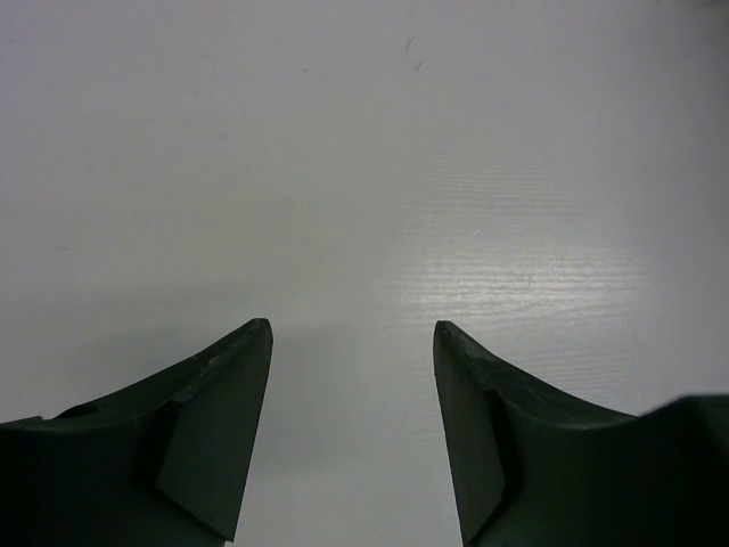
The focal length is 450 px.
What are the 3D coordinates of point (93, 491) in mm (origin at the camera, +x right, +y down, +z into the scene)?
(-37, 29, 61)

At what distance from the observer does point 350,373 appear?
0.268 meters

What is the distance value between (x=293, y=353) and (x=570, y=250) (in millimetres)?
185

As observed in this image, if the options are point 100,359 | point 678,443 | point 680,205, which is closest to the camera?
point 678,443

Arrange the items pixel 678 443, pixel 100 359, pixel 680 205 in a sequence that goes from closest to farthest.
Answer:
pixel 678 443, pixel 100 359, pixel 680 205

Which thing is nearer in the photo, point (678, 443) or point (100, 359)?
point (678, 443)

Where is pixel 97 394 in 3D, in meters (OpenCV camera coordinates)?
(-0.156, 0.067, 0.259)

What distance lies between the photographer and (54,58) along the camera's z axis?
0.276m

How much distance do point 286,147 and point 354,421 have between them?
17.2 cm

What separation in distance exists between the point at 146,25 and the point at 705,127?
14.66 inches

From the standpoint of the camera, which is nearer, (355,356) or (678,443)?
(678,443)

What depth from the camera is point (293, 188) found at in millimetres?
277

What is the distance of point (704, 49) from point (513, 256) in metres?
0.199

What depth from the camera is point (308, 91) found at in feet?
0.929

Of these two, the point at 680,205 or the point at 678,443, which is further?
the point at 680,205

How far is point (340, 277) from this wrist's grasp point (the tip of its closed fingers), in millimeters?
125

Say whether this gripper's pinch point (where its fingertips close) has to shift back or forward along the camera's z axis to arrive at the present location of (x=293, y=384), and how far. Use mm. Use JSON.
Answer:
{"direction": "forward", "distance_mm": 116}

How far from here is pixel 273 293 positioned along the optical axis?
270 mm

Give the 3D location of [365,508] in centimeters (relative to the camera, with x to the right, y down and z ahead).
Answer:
(0.0, 13.4, 26.1)

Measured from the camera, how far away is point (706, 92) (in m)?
0.298

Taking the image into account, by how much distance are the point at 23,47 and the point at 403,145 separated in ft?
0.800

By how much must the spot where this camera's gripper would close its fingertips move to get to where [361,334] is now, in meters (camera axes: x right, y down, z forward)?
(0.003, 0.016, 0.121)

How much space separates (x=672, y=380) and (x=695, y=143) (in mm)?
157

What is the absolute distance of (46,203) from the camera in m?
0.267

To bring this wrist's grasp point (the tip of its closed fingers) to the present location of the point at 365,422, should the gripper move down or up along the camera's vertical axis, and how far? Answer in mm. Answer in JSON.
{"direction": "down", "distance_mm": 68}

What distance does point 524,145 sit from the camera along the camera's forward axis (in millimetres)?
288

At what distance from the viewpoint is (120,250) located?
0.877 ft
